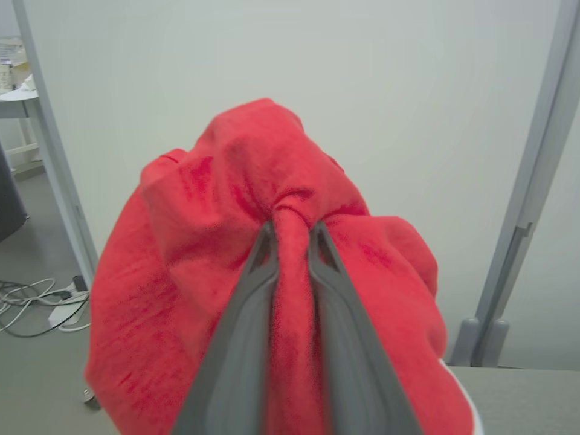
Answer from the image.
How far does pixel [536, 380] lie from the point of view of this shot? 17 inches
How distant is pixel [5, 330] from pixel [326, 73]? 53 inches
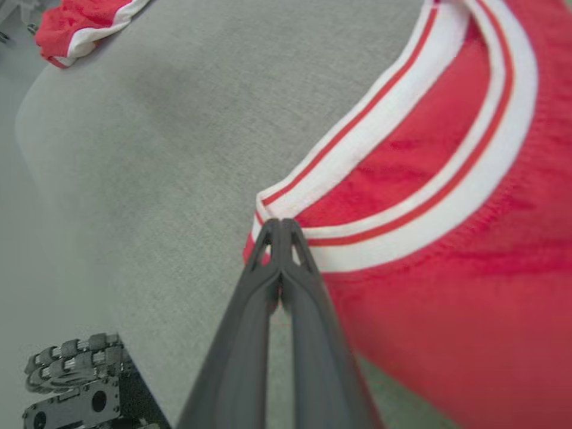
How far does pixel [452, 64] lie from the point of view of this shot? 5 inches
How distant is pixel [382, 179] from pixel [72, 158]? 10 inches
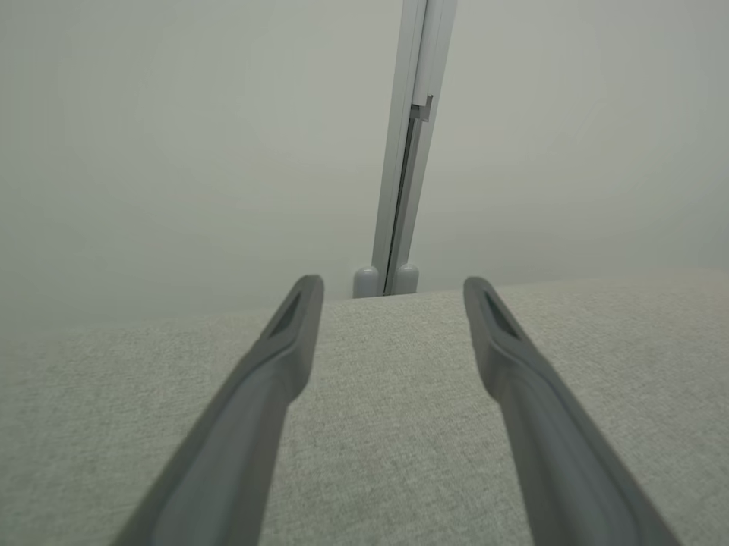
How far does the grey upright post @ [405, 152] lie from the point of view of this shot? 21 inches
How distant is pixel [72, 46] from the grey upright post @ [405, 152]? 15 inches
